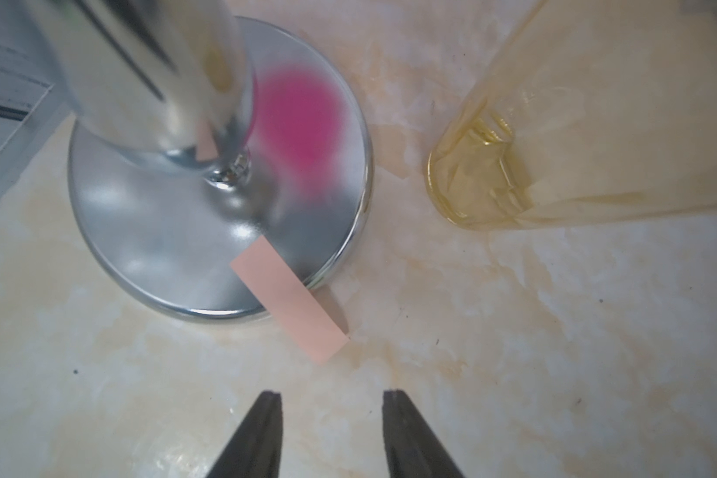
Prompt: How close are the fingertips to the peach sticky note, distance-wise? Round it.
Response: 5 cm

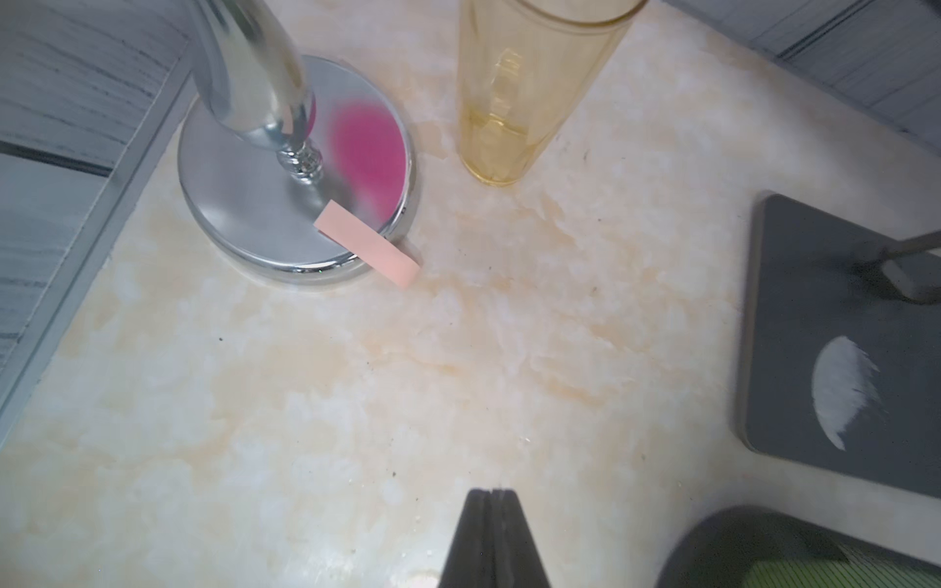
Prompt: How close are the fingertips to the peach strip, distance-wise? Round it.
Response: 16 cm

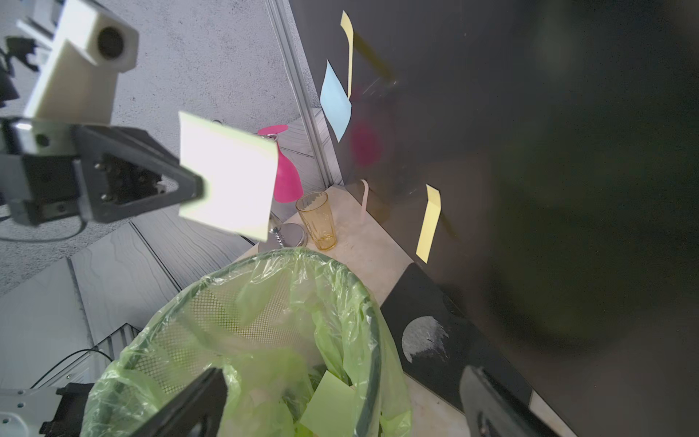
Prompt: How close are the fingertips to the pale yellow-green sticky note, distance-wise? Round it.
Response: 15 cm

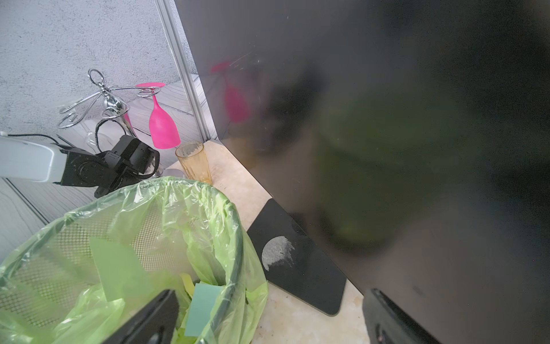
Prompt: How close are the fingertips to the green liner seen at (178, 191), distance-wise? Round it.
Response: 21 cm

